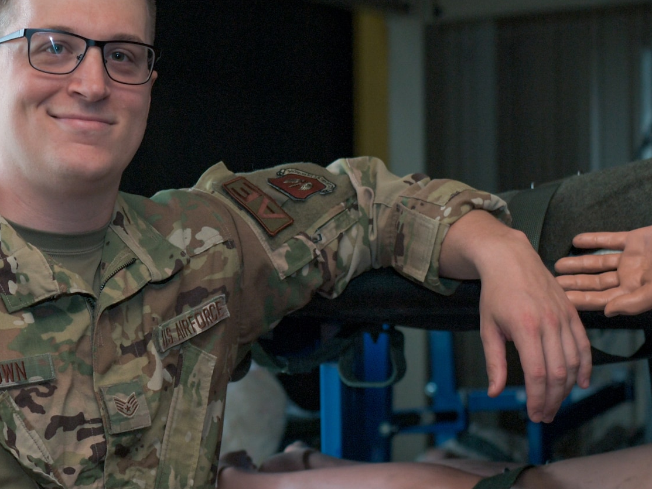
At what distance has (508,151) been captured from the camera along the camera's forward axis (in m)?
6.56

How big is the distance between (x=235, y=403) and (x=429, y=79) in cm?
374

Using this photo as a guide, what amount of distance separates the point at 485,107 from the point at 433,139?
0.34 meters

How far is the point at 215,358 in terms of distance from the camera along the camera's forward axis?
157 centimetres

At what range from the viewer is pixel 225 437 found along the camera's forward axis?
325cm

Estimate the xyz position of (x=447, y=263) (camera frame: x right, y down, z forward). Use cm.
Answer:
(16, 3, 158)

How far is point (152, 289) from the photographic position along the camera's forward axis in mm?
1520

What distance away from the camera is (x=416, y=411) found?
385 centimetres

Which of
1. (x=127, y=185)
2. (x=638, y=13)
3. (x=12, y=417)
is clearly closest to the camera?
(x=12, y=417)

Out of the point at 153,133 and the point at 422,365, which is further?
the point at 422,365

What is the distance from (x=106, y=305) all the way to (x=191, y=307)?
137mm

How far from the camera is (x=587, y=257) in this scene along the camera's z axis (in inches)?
58.8

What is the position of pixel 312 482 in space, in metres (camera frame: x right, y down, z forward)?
(-0.02, 0.37, 1.77)

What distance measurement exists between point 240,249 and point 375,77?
4957 mm

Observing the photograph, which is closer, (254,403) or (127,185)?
(254,403)

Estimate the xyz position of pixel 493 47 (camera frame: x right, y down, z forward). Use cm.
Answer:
(93, -110, 656)

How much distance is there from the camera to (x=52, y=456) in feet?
4.47

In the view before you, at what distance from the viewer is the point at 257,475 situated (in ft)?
5.93

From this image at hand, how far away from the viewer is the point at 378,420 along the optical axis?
306 centimetres

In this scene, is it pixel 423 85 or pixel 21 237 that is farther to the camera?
pixel 423 85

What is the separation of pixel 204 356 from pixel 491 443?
2.84 metres

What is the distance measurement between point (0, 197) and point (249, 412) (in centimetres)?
191

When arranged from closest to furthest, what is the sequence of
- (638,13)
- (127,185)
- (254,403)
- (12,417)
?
(12,417) < (254,403) < (127,185) < (638,13)
